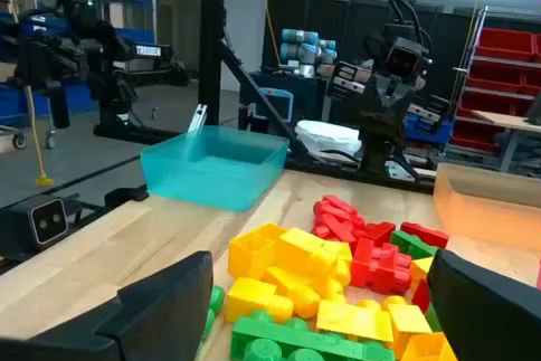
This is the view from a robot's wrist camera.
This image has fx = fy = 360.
(1) If the camera image were accidentally flipped horizontally once, which side of the gripper would the long green block located at <414, 247> be on, left or right? Format: JSON
Solution: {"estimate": "left"}
(2) To back off from the yellow block located at <351, 320>, should the gripper head left or right in the camera's view? Format: JSON
Solution: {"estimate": "left"}
(3) As the wrist camera sees it, which direction, left or right, brings the gripper toward contact with the long green block located at <414, 247>? Format: JSON
Solution: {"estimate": "right"}
(4) If the image gets a direction arrow showing which way the gripper must move to reach the yellow block located at <351, 320>, does it point right or left? Format: JSON
Solution: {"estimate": "right"}
